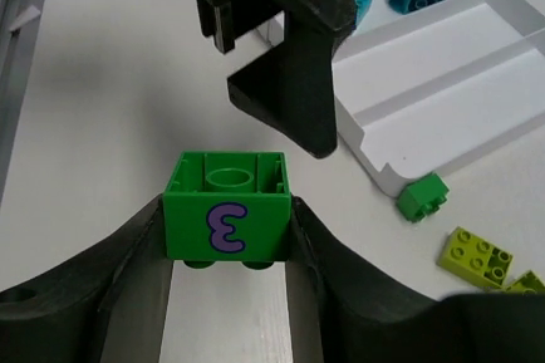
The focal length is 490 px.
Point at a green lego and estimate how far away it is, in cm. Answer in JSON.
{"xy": [224, 199], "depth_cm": 12.3}
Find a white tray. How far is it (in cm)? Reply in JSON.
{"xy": [442, 83], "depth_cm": 48.9}
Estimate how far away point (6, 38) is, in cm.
53.0
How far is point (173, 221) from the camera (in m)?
0.127
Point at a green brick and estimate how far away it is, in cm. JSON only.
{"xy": [422, 196], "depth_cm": 40.1}
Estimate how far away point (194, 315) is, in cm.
37.2
